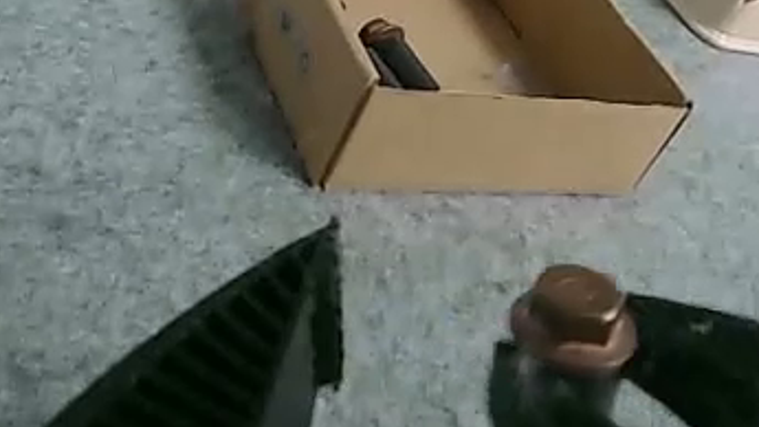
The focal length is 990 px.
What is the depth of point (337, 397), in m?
0.276
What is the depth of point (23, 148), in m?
0.299
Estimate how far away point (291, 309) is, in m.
0.113
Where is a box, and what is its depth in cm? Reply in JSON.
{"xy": [364, 100], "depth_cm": 31.6}
